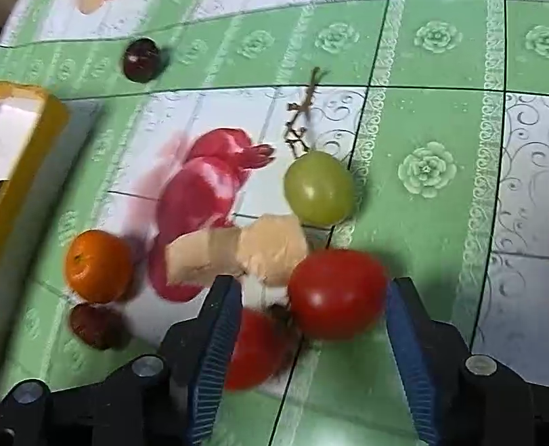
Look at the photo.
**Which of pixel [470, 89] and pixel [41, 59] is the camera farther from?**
Pixel [41, 59] is more distant.

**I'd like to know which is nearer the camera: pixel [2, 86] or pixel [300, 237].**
It looks like pixel [300, 237] is nearer.

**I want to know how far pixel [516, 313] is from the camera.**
About 4.8 inches from the camera.

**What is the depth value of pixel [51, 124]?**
9.2 inches.

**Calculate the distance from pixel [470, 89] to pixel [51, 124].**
It comes to 9.4 inches.

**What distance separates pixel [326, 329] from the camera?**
Maybe 5.1 inches.

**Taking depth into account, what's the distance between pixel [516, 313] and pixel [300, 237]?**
Roughly 3.2 inches in a straight line.

